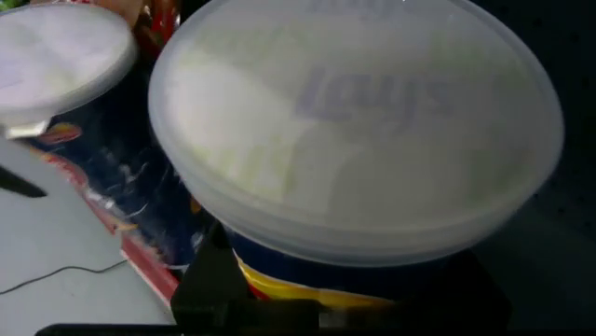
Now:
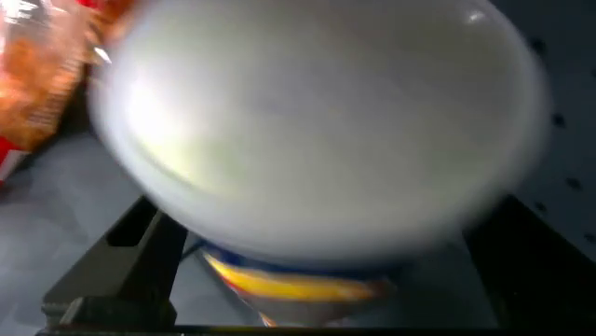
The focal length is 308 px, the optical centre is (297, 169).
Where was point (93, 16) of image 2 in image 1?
out of view
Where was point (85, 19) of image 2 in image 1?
out of view
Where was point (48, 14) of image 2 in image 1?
out of view
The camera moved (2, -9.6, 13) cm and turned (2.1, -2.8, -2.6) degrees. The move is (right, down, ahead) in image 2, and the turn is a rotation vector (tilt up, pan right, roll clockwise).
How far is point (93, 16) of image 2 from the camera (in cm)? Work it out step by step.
Same point in image 1: out of view, so can't triangulate
Estimated depth ≈ 24.4 cm
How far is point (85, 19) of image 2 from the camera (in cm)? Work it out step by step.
Same point in image 1: out of view, so can't triangulate
Estimated depth ≈ 24.0 cm
